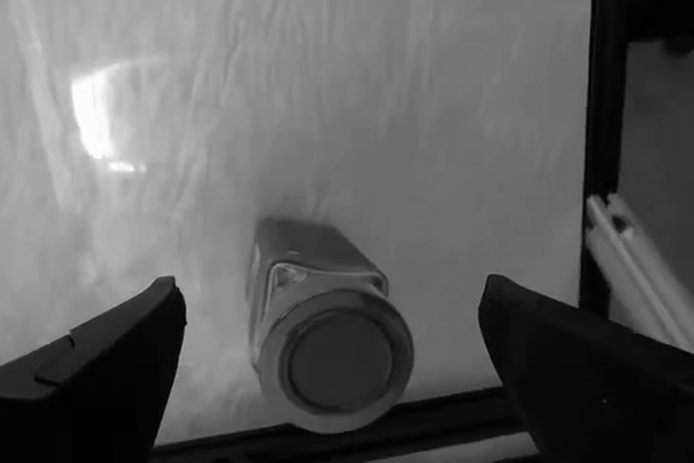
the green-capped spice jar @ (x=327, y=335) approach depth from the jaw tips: 2.1 cm
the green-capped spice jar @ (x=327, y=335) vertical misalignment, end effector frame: Down by 2.5 cm
